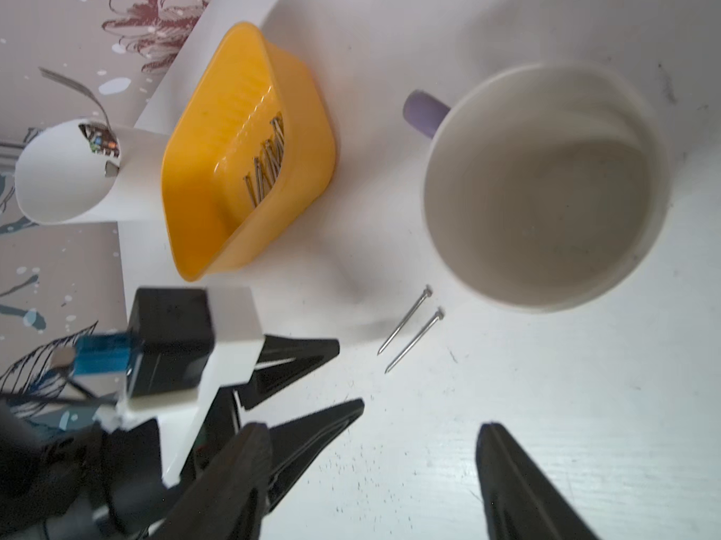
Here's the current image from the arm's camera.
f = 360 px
> What lateral offset do the fingertips have to make up to be aligned with the nail near (439, 314), in cm?
right 5 centimetres
> how far do I still have to push forward to be even with the nail near (439, 314)
Give it in cm.
15 centimetres
